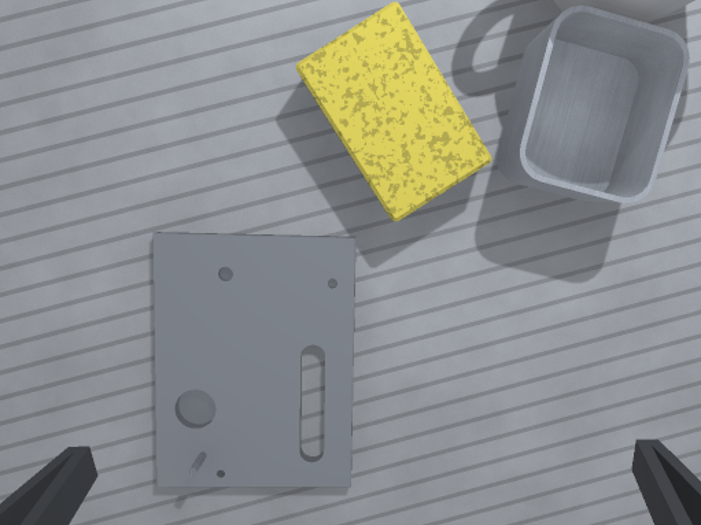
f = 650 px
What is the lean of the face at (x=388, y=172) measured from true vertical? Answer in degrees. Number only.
90

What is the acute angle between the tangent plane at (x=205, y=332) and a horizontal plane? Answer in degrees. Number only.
0

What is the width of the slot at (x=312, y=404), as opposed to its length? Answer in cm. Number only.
1.4

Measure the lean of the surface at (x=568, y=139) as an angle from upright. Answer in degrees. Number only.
90

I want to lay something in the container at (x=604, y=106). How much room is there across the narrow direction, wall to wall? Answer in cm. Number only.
6.5

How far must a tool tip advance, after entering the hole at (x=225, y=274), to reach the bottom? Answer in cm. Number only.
0.5

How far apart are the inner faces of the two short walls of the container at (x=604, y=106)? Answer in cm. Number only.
8.1

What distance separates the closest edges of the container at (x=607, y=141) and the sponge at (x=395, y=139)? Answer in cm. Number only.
1.0

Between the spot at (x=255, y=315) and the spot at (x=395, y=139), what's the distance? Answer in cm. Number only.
12.9

